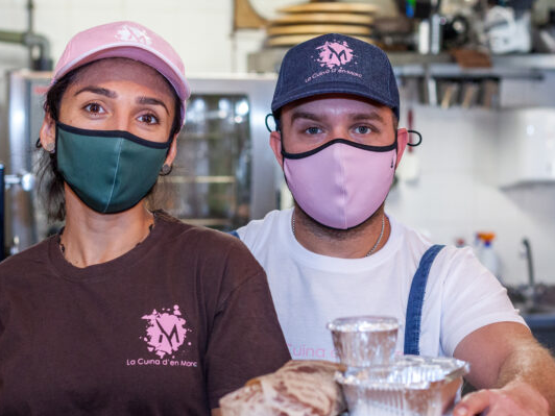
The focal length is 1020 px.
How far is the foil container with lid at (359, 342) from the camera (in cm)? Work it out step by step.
Edge pixels: (327, 327), (399, 327)
Physical size ≈ 8.2 cm
Size in the image = 399 − 327 = 72 px
Depth = focal length × physical size ÷ size in the image = 1020 × 8.2 ÷ 72 = 116.2 cm
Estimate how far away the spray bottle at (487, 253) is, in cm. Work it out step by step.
Edge pixels: (490, 231), (499, 282)
Physical size ≈ 24.4 cm
Size in the image = √((499 − 490)² + (282 − 231)²) = 52 px
Depth = focal length × physical size ÷ size in the image = 1020 × 24.4 ÷ 52 = 478.6 cm
